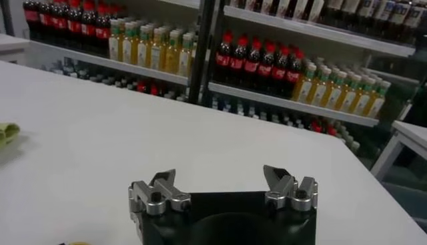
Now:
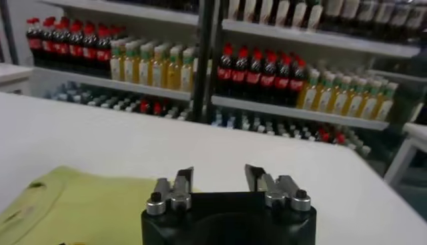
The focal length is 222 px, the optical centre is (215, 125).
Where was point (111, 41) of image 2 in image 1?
[110, 19]
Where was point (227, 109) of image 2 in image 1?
[223, 97]
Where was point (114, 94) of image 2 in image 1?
[111, 75]
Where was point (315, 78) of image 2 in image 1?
[312, 72]
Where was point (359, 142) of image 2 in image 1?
[349, 138]
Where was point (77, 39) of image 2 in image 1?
[75, 15]
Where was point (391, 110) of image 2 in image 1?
[383, 107]
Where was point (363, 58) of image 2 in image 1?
[360, 55]
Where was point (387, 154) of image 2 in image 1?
[375, 150]
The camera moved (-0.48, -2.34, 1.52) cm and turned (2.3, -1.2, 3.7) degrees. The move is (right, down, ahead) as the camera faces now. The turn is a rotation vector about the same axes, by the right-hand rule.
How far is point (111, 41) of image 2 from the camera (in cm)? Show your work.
Match in image 1: (110, 19)
Lens distortion: small
With the camera's turn undone = (110, 19) rotated by (-2.3, 1.2, -3.7) degrees = (111, 37)
Parallax in y = 37 − 41 = -4 px, too small to triangulate
Depth by eye ≈ 109.1 cm
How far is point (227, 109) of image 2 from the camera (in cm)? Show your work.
Match in image 1: (223, 97)
Lens distortion: small
With the camera's turn undone = (223, 97) rotated by (-2.3, 1.2, -3.7) degrees = (226, 105)
Parallax in y = 105 − 109 = -4 px, too small to triangulate
Depth by eye ≈ 134.5 cm
